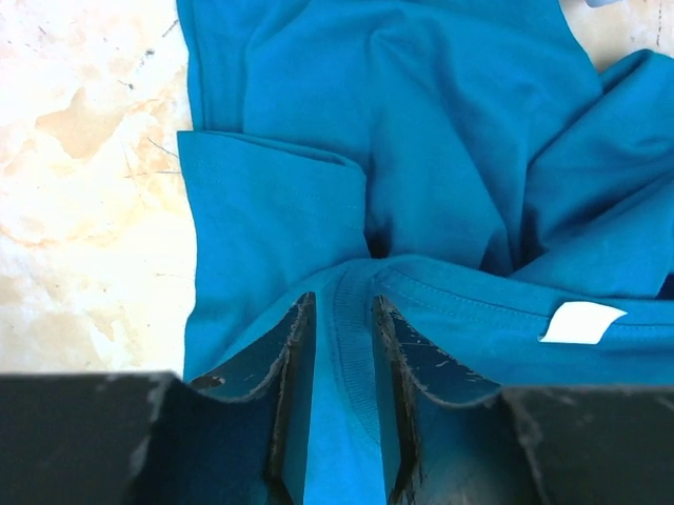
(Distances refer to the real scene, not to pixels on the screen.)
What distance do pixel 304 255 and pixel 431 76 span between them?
9.5cm

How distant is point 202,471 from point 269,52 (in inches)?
6.76

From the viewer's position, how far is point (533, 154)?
7.20 inches

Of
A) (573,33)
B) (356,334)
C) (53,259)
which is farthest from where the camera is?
(53,259)

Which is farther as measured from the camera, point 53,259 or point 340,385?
point 53,259

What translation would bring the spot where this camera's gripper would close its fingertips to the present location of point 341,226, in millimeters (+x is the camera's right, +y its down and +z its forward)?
(-1, -31, 31)

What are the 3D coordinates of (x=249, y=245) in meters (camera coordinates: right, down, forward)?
(-0.045, -0.004, 0.197)

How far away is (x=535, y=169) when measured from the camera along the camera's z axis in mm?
182

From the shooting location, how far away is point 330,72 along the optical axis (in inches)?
6.93

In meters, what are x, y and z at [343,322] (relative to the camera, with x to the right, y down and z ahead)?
(0.001, 0.027, 0.163)

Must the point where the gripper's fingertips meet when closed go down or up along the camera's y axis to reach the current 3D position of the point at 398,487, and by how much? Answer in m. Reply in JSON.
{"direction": "down", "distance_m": 0.026}

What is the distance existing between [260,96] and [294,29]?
3.1 centimetres

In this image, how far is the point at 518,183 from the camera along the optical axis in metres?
0.178

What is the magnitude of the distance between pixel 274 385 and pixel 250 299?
13.5 centimetres

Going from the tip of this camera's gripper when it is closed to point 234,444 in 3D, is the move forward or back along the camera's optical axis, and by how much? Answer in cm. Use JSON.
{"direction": "back", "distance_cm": 9.8}

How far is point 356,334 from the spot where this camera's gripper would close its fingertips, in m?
0.021

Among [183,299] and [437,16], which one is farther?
[183,299]

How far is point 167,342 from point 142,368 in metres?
0.022

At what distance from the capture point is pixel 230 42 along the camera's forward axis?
0.187m

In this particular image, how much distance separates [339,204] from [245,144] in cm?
5.0

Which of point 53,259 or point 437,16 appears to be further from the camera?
point 53,259

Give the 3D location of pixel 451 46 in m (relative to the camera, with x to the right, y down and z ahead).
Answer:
(0.045, -0.085, 0.169)

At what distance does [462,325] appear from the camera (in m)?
0.164

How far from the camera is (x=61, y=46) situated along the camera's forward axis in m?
0.192

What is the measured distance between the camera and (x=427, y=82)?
0.578 ft

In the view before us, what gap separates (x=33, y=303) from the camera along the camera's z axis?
21.7 cm

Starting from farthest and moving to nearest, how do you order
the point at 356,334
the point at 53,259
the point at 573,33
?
1. the point at 53,259
2. the point at 573,33
3. the point at 356,334
